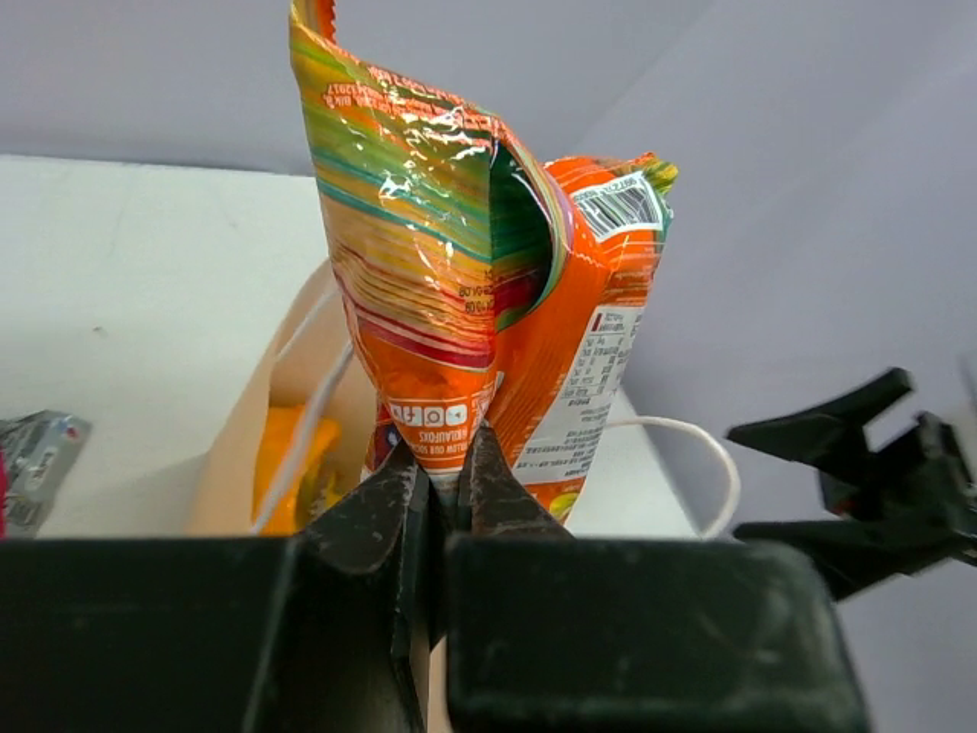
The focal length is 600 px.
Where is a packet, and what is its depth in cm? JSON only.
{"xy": [41, 443], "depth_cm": 40.6}
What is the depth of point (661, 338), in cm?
83.9
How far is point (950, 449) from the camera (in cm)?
37.2
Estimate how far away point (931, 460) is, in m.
0.372
